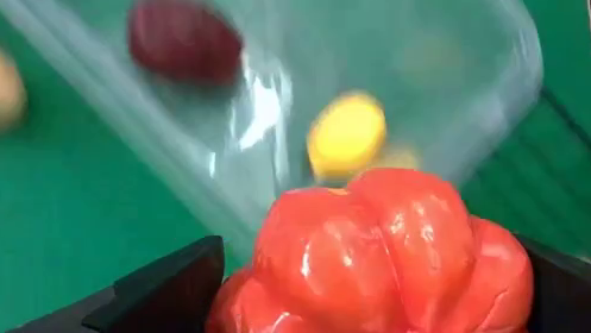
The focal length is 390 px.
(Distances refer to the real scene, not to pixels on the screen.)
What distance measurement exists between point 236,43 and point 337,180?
123 mm

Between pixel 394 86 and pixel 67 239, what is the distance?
277 mm

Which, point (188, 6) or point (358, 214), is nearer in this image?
point (358, 214)

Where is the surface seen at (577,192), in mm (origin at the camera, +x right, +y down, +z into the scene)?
(286, 25, 364)

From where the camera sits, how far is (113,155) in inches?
11.79

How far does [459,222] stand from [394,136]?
251 millimetres

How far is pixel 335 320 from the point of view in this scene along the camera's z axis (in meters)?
0.073

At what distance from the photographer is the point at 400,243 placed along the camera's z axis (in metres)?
0.077

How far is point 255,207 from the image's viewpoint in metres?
0.309

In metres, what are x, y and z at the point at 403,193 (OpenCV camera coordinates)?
(0.024, 0.006, 0.084)

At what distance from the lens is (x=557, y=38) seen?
1.261 ft

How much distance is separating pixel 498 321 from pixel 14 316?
313mm

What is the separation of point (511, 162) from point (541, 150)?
0.038 metres

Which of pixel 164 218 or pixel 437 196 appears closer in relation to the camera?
pixel 437 196

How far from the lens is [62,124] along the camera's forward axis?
0.977ft

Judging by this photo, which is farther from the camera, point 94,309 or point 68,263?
point 68,263

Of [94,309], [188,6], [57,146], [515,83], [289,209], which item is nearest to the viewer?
[94,309]

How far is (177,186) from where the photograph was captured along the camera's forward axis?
30.3cm

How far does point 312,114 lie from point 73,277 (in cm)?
21.6

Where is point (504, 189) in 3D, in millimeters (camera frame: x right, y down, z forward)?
(201, 22, 351)

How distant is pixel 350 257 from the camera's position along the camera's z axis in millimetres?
75

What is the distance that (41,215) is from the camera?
28.6cm

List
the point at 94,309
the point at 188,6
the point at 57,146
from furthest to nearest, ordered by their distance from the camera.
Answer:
1. the point at 57,146
2. the point at 188,6
3. the point at 94,309
